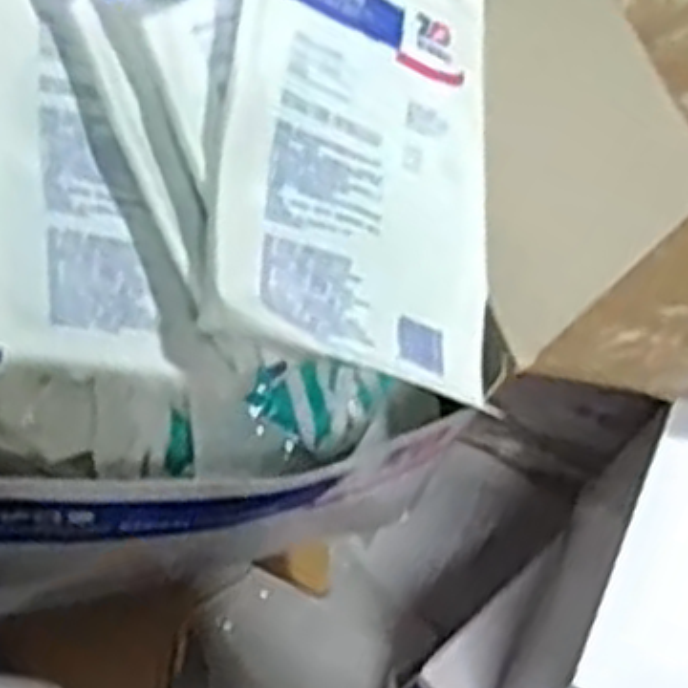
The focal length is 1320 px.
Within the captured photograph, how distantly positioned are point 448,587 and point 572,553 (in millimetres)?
198

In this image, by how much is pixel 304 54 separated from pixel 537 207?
0.120 m

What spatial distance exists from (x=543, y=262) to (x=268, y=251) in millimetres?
127

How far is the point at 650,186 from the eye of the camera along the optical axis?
54.6 centimetres

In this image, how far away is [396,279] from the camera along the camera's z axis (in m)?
0.496

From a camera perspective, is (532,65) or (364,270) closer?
(364,270)

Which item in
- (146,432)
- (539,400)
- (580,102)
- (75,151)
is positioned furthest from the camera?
(539,400)

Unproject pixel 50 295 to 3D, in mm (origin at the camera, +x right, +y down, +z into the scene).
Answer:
(-96, -16, 427)

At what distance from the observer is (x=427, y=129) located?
52.2 centimetres

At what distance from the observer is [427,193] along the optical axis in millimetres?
516

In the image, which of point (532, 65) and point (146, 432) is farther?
point (532, 65)

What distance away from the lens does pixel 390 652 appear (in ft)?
3.400

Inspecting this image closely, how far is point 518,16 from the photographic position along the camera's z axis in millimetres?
579

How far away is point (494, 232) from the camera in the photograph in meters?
0.542

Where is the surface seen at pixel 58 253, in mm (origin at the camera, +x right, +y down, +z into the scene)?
(-94, -30, 433)

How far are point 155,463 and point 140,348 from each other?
0.077m

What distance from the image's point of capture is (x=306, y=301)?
0.466 m

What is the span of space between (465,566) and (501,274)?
1.837 feet

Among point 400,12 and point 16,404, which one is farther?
point 400,12

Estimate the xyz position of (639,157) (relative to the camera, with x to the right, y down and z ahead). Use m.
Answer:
(0.116, -0.073, 0.553)

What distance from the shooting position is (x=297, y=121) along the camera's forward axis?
0.483 metres

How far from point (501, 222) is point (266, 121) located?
120 mm

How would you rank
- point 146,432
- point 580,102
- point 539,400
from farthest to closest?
point 539,400 → point 580,102 → point 146,432
